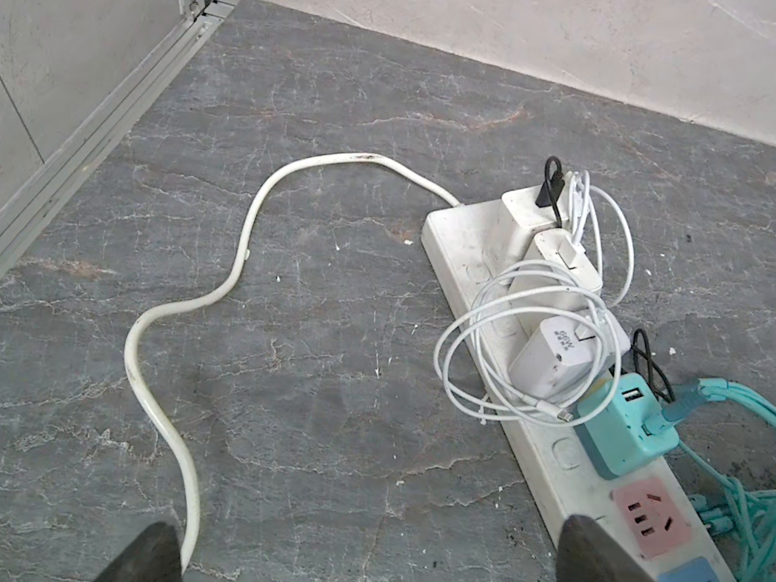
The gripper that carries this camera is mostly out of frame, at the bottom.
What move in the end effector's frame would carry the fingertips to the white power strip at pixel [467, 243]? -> right 7.7 cm, then down 6.3 cm, then forward 28.2 cm
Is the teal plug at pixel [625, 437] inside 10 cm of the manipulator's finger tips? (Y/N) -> N
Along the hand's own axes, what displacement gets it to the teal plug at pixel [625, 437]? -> right 13.6 cm, then down 10.3 cm, then forward 13.4 cm
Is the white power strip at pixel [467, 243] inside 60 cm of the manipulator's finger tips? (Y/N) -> Y
